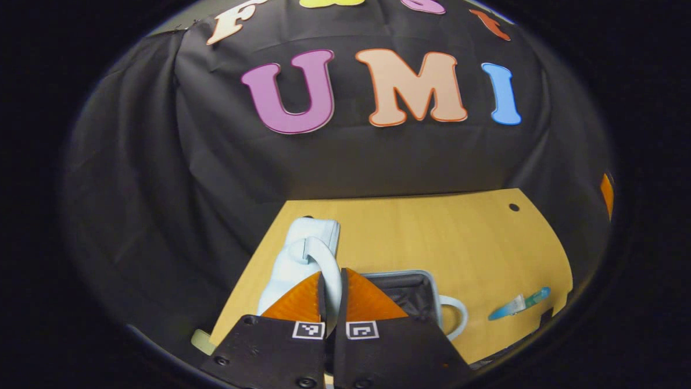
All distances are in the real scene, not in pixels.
**What's the distance between point (x=458, y=274) and point (x=252, y=154)?**
Looks like 32.4 in.

**Need depth of point (x=467, y=256) from the camera.**
16.7 in.

**Is point (x=428, y=130) or point (x=458, y=274) the nearer one?**
Point (x=458, y=274) is the nearer one.

**Not the pixel distance, the real one: how far is point (x=467, y=256) from point (x=183, y=204)?**
Around 41.9 in.

